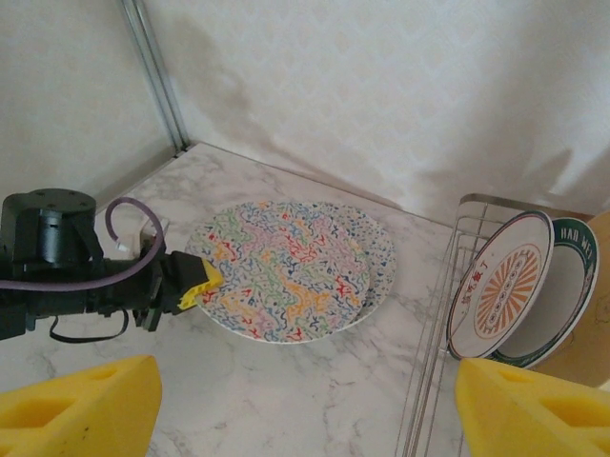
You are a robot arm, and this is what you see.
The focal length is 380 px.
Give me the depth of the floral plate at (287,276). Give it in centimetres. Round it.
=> 51 centimetres
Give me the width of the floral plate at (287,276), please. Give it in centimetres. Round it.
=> 20 centimetres
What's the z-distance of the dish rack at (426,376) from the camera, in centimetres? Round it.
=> 44 centimetres
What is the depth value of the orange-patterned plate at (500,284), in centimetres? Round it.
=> 41 centimetres
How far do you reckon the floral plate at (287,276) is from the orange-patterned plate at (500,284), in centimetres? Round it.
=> 26 centimetres
